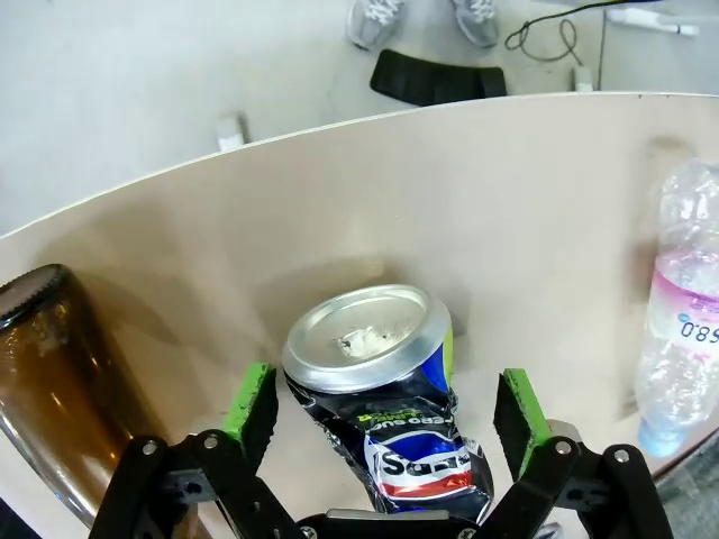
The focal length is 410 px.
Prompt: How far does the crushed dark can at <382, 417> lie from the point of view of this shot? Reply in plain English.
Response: From the viewpoint of this photo, the crushed dark can at <382, 417> is 11.7 centimeters away.

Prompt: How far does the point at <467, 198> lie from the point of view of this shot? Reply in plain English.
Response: From the viewpoint of this photo, the point at <467, 198> is 13.1 centimeters away.

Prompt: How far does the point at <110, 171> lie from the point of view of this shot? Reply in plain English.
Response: From the viewpoint of this photo, the point at <110, 171> is 75.7 centimeters away.

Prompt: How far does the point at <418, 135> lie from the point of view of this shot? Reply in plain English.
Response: From the viewpoint of this photo, the point at <418, 135> is 12.0 centimeters away.

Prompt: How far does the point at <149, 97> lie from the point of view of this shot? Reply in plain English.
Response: From the viewpoint of this photo, the point at <149, 97> is 71.6 centimeters away.

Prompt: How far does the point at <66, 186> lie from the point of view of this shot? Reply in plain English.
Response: From the viewpoint of this photo, the point at <66, 186> is 75.2 centimeters away.

